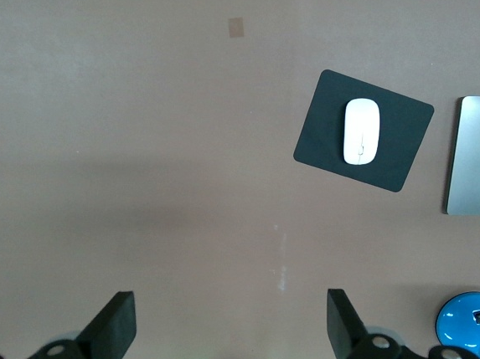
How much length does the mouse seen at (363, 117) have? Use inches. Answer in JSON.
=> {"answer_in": 4.4}
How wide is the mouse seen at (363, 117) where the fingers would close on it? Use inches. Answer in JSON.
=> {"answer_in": 2.3}
